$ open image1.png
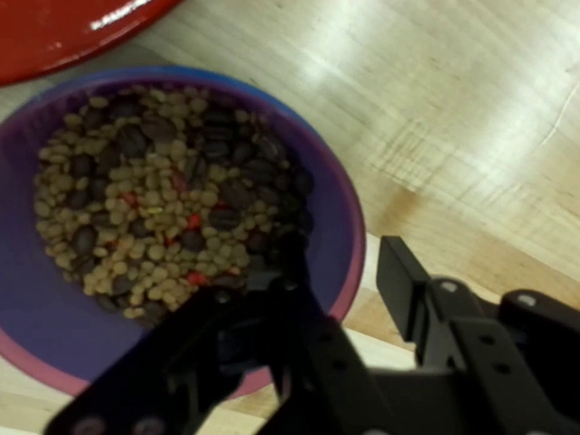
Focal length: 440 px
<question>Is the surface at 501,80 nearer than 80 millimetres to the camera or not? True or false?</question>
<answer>False.</answer>
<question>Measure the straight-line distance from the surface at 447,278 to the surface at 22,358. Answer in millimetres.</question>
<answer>Roughly 142 millimetres.</answer>
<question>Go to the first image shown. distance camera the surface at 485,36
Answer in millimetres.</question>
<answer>Roughly 170 millimetres.</answer>
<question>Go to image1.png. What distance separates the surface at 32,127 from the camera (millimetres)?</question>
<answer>Roughly 143 millimetres.</answer>
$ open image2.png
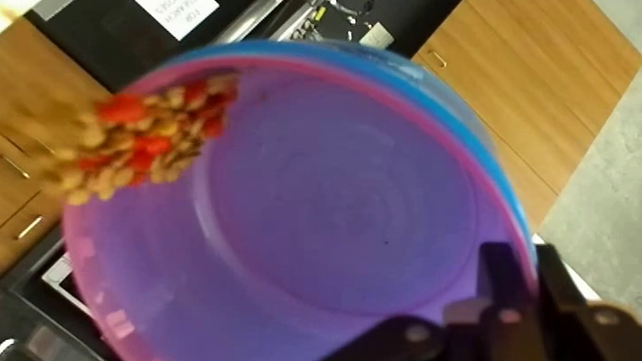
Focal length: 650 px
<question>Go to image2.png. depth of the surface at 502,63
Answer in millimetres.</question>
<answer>Roughly 2714 millimetres.</answer>
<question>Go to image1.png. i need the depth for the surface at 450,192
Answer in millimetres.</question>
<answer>Roughly 203 millimetres.</answer>
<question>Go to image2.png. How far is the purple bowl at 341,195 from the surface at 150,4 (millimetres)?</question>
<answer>Roughly 2156 millimetres.</answer>
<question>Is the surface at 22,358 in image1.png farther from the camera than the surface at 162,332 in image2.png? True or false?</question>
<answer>False.</answer>
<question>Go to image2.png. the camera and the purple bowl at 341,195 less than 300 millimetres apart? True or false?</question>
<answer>True.</answer>
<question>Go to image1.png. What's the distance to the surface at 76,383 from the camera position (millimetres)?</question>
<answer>Roughly 154 millimetres.</answer>
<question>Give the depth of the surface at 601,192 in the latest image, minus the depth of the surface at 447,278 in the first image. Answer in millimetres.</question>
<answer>2942 millimetres.</answer>
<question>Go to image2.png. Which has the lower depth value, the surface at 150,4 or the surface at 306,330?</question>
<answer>The surface at 306,330.</answer>
